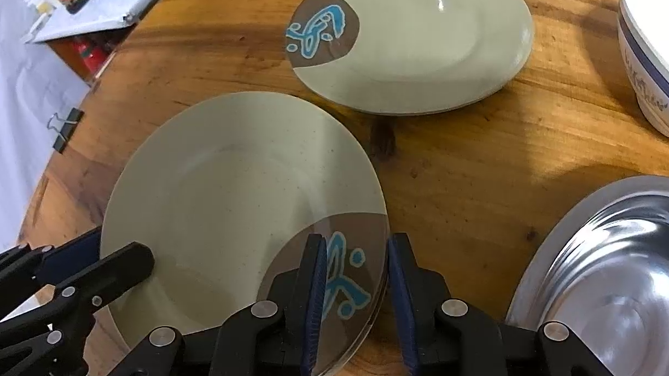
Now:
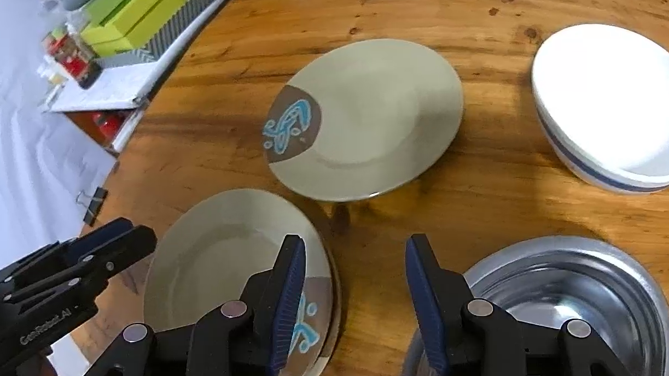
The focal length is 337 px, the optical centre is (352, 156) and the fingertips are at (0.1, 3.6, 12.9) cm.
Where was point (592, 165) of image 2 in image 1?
out of view
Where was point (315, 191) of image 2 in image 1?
[351, 101]
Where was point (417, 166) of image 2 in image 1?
[478, 90]
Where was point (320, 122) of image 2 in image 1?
[358, 30]
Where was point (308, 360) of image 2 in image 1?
[353, 330]
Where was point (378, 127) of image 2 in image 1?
[428, 42]
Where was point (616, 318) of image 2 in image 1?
out of view
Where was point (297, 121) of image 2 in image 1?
[329, 26]
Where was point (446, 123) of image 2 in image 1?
[512, 48]
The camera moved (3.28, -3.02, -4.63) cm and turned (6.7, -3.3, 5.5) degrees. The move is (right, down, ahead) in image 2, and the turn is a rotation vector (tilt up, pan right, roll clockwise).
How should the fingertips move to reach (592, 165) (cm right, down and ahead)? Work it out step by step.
Match in image 1: out of view, so can't triangulate
Estimated depth ≈ 12.3 cm
Right of the camera ≈ 10.8 cm
Down from the camera ≈ 0.4 cm
From the fingertips = (right, down, depth) - fingertips = (10.8, 0.4, 12.3) - (0.1, 3.6, 12.9) = (10.7, -3.2, -0.6) cm
Between the fingers? no
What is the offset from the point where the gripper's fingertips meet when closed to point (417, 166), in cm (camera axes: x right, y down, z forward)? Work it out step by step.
Match in image 1: (478, 90)
Lens distortion: too large to triangulate
Estimated depth ≈ 19.7 cm
Right of the camera = (x - centre x) · depth / focal length = (417 - 352) · 19.7 / 337 = 3.8 cm
Down from the camera = (y - centre y) · depth / focal length = (166 - 156) · 19.7 / 337 = 0.6 cm
From the fingertips = (right, down, depth) - fingertips = (3.8, 0.6, 19.7) - (0.1, 3.6, 12.9) = (3.7, -3.0, 6.8) cm
Between the fingers? no
